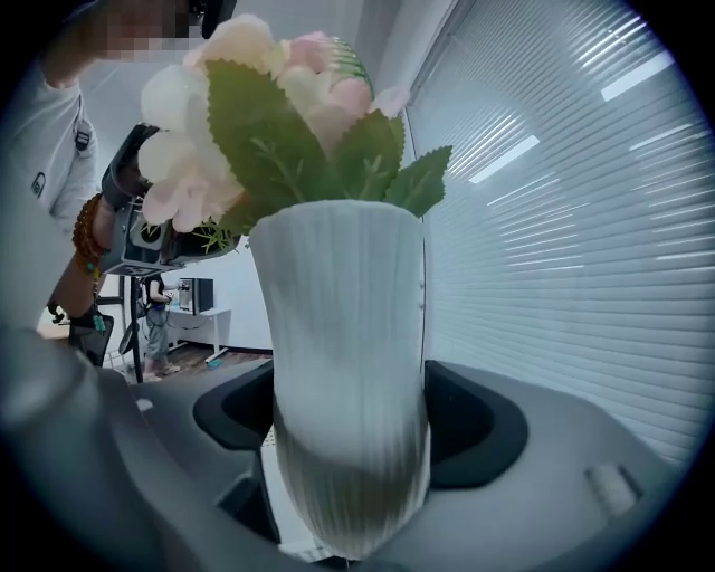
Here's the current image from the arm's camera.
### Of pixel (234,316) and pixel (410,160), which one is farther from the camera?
pixel (234,316)

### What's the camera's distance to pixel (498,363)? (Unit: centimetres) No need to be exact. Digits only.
38

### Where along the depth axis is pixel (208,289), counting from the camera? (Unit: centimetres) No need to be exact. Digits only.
233

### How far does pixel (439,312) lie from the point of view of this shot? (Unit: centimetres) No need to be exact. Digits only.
69

